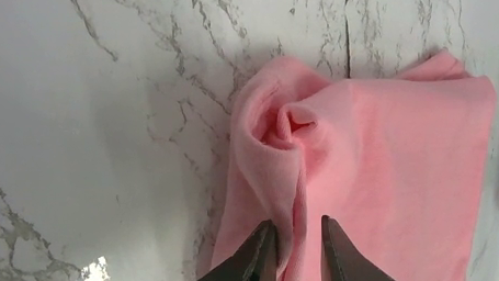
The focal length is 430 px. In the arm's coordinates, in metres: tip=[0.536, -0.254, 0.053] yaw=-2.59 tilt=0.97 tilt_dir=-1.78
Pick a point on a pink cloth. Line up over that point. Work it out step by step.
Pink cloth: at (384, 155)
Spot straight below the gripper: (294, 226)
Error right in the picture ≈ 0.080 m
Error up in the picture ≈ 0.010 m
Picture right, in the arm's axes = (cos(yaw), sin(yaw)) = (cos(-2.59), sin(-2.59)) = (-0.852, -0.524)
Picture up, in the arm's axes = (-sin(yaw), cos(yaw)) = (0.524, -0.852)
Move = error right * picture right + error up * picture up = 0.080 * (-0.852, -0.524) + 0.010 * (0.524, -0.852) = (-0.063, -0.050) m
Target = tip + move = (0.536, -0.254) + (-0.063, -0.050) = (0.473, -0.304) m
Length of the move = sqrt((-0.063)^2 + (-0.050)^2) = 0.080 m
Lined up before moving (within 0.02 m)? 0.080 >= 0.02, so no
